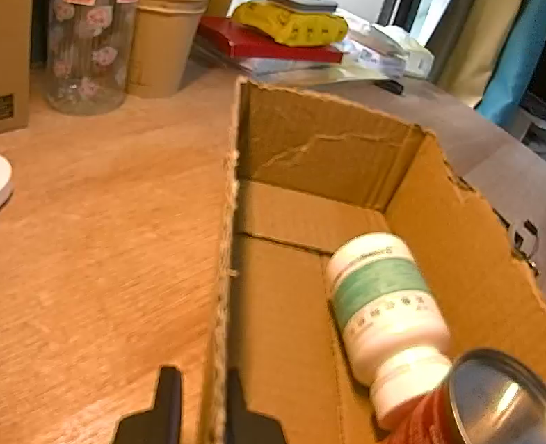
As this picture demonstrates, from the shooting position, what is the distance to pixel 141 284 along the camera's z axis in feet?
0.590

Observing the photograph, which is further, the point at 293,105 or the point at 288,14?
the point at 288,14

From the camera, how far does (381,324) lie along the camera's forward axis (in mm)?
150

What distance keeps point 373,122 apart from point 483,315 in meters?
0.128

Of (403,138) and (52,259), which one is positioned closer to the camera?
(52,259)

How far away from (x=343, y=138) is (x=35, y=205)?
17.7 cm

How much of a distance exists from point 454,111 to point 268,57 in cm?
33.0

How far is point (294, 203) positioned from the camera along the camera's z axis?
0.256 meters

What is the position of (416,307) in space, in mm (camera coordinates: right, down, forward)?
(55, 30, 152)

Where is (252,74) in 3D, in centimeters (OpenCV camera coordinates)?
(-1.8, -16.0, 44.4)

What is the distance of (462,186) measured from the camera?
208mm

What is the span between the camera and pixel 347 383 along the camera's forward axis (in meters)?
0.165

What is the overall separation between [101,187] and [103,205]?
1.8 centimetres

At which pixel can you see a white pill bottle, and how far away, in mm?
(389, 306), 154 mm

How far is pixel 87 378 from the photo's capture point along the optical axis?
0.136 metres

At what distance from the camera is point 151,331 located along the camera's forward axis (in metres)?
0.162

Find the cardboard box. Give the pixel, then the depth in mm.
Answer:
(496, 257), 171 mm

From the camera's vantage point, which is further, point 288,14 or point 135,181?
point 288,14

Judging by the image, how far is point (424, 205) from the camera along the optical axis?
0.235 m
